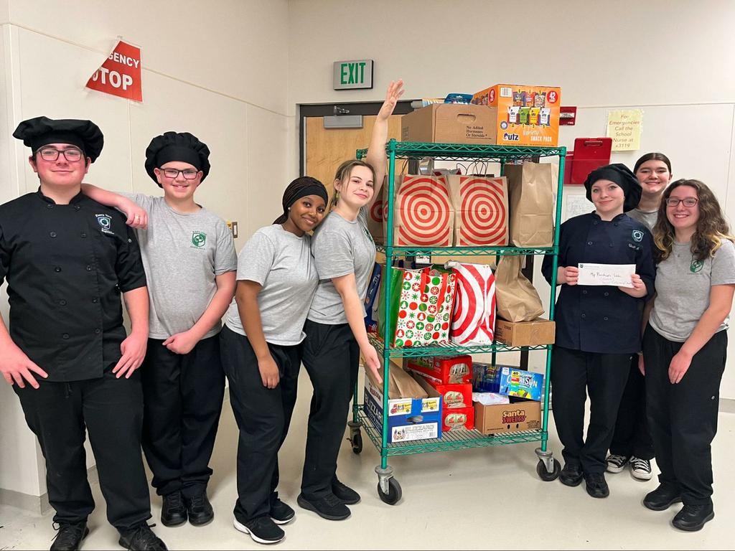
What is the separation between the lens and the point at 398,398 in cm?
261

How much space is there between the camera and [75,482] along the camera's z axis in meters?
2.12

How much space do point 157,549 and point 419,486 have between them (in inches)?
48.8

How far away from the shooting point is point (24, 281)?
192 cm

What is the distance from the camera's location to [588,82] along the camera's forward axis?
12.5 ft

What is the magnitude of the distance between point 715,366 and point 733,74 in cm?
229

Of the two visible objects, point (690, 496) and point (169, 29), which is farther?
point (169, 29)

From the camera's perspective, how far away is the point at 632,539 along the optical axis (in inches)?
89.8

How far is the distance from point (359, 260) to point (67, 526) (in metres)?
1.57

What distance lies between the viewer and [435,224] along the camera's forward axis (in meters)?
2.57

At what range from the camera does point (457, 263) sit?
270 cm

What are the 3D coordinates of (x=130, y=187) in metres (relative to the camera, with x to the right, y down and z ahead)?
(-1.20, -0.44, 2.75)

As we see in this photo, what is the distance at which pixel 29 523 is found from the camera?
2.32 m

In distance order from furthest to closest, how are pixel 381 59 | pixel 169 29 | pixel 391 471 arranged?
pixel 381 59 → pixel 169 29 → pixel 391 471

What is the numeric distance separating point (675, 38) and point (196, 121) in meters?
3.18

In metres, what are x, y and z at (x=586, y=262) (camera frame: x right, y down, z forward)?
(1.03, -0.06, 2.57)

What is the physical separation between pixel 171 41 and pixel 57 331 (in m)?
1.89

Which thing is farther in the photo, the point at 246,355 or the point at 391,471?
the point at 391,471

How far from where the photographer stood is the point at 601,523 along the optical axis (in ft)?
7.89

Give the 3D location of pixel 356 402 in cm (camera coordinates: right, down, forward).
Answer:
(-7, 75, 320)

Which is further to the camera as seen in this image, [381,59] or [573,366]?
[381,59]

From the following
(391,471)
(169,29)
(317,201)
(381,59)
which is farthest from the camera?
(381,59)

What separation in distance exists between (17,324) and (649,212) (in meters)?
2.87
